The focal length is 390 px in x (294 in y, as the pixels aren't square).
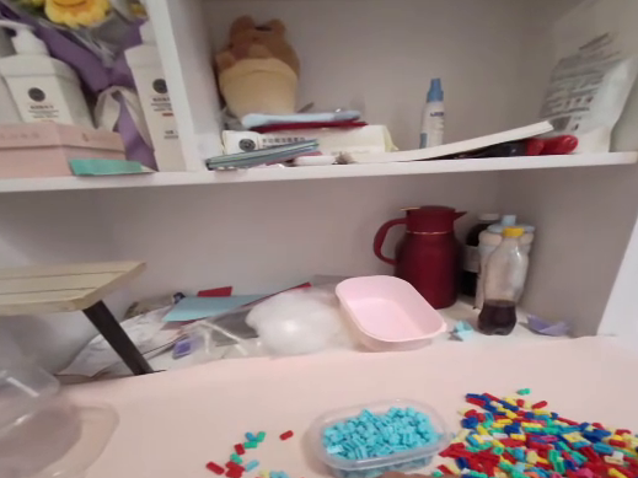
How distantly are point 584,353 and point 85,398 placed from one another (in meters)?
0.682

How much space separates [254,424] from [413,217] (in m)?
0.579

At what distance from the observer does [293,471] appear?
304 mm

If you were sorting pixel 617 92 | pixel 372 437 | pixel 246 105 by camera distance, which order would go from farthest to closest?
1. pixel 246 105
2. pixel 617 92
3. pixel 372 437

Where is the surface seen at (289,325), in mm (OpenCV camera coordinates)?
(-47, 183, 597)

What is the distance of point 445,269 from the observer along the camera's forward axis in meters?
0.795

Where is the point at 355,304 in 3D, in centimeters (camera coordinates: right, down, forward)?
(6.0, 14.4, 62.0)

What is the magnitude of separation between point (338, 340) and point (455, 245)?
362 mm

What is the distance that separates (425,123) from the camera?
71.3 cm

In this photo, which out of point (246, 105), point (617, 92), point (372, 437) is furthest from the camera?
point (246, 105)

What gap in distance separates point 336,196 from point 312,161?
0.428 m

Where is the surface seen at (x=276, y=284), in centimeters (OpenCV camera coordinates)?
(-10.0, 14.7, 92.0)

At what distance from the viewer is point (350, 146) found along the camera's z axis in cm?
68.0

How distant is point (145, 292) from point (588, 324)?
34.44 inches

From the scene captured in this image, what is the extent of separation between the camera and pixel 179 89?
18.55 inches

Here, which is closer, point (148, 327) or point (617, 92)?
point (617, 92)

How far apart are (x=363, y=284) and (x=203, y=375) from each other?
0.325m

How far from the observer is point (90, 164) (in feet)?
1.595

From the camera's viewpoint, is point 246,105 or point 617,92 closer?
point 617,92

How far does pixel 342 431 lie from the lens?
0.315 meters

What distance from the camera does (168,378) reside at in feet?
1.572

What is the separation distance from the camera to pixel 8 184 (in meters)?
0.497

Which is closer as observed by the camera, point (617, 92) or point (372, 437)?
point (372, 437)
